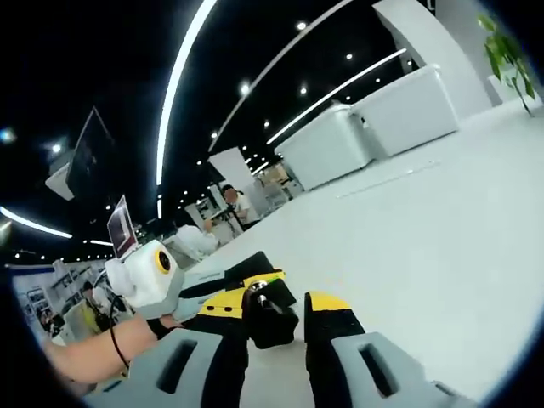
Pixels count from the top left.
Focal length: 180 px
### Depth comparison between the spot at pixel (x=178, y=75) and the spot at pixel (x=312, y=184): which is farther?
the spot at pixel (x=178, y=75)

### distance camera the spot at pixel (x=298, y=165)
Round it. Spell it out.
eighty-eight centimetres

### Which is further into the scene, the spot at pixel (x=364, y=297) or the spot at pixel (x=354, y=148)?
the spot at pixel (x=354, y=148)

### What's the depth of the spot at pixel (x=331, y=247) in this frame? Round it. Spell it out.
twenty-three centimetres

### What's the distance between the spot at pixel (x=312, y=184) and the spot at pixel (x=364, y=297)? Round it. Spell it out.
eighty-one centimetres

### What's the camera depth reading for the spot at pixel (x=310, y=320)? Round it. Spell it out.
seven centimetres

